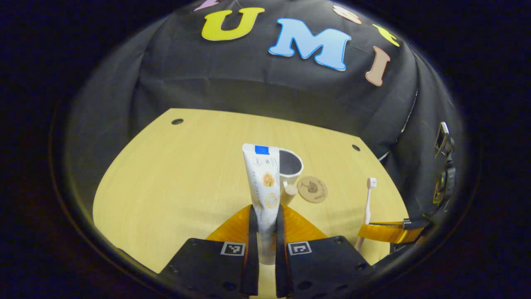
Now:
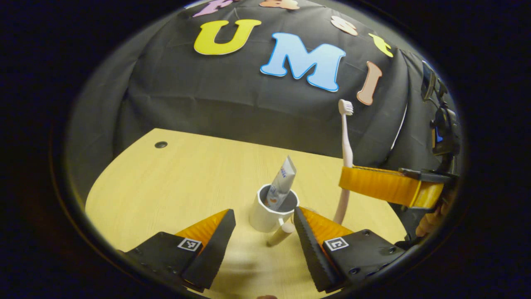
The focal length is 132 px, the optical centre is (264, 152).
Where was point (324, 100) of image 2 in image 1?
[333, 78]
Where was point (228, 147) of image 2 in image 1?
[242, 121]
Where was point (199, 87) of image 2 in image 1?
[211, 69]
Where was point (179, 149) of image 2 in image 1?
[194, 125]
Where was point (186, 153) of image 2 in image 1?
[203, 128]
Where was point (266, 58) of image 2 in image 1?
[273, 40]
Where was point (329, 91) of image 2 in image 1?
[337, 70]
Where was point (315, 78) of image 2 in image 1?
[322, 58]
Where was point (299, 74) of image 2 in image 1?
[307, 54]
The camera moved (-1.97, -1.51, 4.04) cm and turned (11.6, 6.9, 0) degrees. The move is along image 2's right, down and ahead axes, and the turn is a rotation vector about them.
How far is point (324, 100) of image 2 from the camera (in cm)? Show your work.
Match in image 1: (333, 78)
Lens distortion: too large to triangulate
Estimated depth ~ 57.6 cm
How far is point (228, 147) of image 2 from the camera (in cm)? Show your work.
Match in image 1: (242, 121)
Lens distortion: small
With the camera's turn undone = (242, 121) rotated by (-11.6, -6.9, 0) degrees = (226, 148)
Shift in x = 226 - 228 = -2 px, too small to triangulate
Estimated depth ~ 51.3 cm
